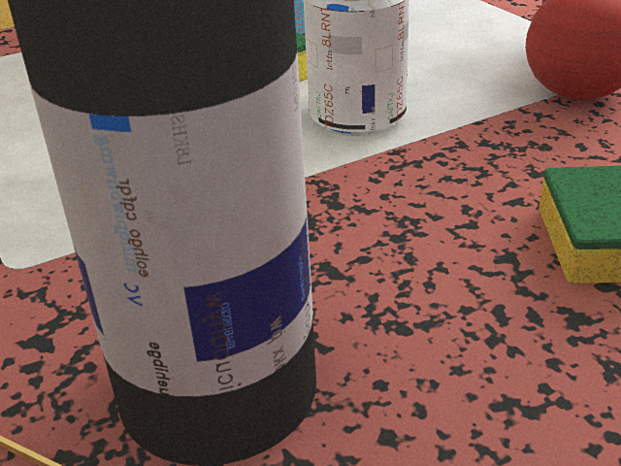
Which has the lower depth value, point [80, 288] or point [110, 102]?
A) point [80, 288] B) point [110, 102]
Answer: B) point [110, 102]
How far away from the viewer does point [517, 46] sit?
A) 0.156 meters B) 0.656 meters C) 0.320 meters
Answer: B) 0.656 meters
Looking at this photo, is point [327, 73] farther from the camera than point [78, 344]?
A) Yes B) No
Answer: A) Yes
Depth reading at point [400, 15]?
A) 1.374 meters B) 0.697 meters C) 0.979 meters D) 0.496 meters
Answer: D) 0.496 meters
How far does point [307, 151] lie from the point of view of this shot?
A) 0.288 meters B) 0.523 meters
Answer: B) 0.523 meters
